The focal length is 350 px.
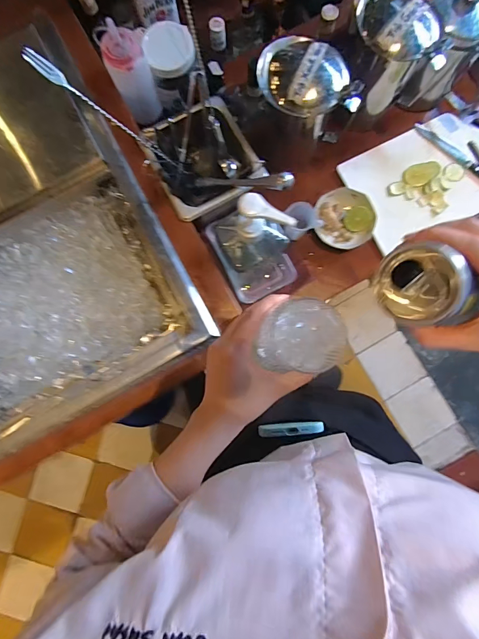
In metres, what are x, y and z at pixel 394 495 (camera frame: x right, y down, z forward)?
(0.101, 0.114, 0.240)

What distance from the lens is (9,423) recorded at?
55.5 centimetres

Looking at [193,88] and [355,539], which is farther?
[193,88]

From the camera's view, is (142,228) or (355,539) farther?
(142,228)

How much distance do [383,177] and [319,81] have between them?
278mm

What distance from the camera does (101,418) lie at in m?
0.564

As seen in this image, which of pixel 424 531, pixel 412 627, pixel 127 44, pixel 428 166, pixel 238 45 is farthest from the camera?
pixel 238 45

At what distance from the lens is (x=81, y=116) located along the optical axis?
1.841 feet

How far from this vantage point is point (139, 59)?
1.741ft

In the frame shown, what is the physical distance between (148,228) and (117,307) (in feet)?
0.507

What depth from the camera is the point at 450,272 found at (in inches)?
8.57

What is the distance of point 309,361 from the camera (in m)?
0.306

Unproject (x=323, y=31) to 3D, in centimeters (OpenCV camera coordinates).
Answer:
(16.4, -56.5, 65.8)

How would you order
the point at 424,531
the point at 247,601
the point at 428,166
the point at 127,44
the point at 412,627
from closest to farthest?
the point at 412,627, the point at 247,601, the point at 424,531, the point at 127,44, the point at 428,166

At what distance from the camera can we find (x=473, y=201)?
0.707 meters

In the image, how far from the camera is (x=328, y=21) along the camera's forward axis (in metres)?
0.644

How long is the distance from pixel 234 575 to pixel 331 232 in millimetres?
621

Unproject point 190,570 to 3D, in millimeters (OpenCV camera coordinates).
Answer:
(-27, 136, 201)

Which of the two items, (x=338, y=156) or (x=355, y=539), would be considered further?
(x=338, y=156)

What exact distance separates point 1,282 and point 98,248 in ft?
0.590

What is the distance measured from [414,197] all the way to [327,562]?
0.706 metres

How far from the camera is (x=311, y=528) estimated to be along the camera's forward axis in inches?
8.44
